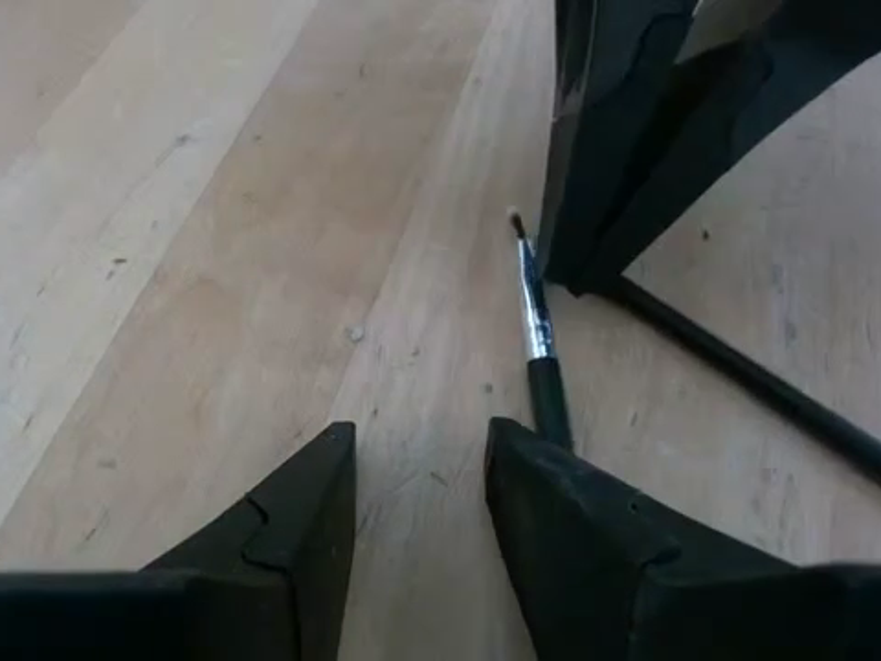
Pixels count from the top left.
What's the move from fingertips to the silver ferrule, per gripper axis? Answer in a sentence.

Shift 2.6 centimeters to the right, 1.6 centimeters up and 2.2 centimeters forward.

